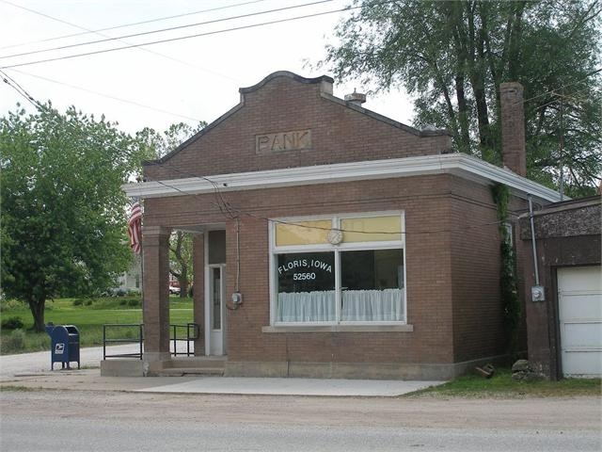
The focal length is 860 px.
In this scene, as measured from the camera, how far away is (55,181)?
4528 cm

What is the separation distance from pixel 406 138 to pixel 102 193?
31837mm

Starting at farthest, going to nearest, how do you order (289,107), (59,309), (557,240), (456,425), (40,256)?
(59,309)
(40,256)
(289,107)
(557,240)
(456,425)

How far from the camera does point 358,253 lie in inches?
734

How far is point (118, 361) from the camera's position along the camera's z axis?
69.9 ft

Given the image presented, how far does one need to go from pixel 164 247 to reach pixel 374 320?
5744 mm

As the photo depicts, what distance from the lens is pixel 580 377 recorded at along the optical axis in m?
16.3

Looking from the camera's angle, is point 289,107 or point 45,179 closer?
point 289,107

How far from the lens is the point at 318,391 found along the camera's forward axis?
1661 centimetres

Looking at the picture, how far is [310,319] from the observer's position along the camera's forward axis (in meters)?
19.1

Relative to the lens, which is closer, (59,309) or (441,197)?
(441,197)

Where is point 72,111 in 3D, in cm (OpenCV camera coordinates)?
(-1318, -660, 4994)

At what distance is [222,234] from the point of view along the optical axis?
22.1 meters

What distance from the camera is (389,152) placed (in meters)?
18.5

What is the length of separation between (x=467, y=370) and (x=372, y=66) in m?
17.3

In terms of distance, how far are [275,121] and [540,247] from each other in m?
6.69

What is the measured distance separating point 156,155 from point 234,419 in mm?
48057

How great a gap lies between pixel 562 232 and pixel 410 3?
1776cm

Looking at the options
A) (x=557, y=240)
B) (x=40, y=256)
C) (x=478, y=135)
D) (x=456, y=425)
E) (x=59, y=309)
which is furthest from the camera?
(x=59, y=309)

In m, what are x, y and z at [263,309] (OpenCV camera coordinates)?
(-0.84, 1.88, 19.48)

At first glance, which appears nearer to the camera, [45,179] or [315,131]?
[315,131]

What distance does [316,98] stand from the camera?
1933cm

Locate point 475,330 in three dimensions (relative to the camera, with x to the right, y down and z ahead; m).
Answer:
(3.82, 2.28, 18.94)
